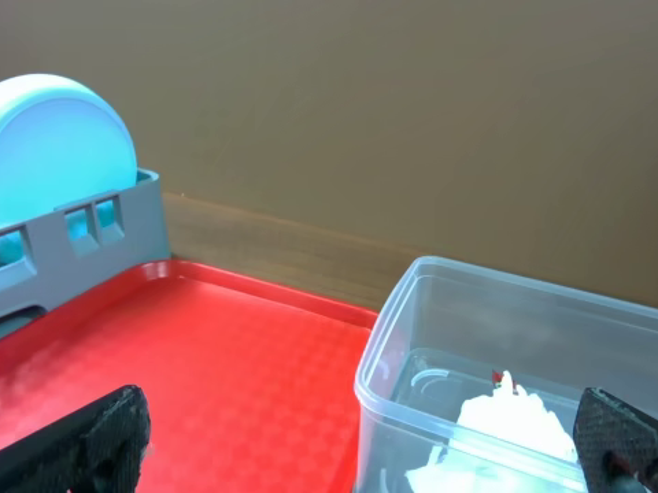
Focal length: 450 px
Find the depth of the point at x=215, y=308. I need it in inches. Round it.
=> 18
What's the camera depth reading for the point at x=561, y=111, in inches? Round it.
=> 20
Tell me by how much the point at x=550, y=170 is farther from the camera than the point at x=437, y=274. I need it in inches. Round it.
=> 7
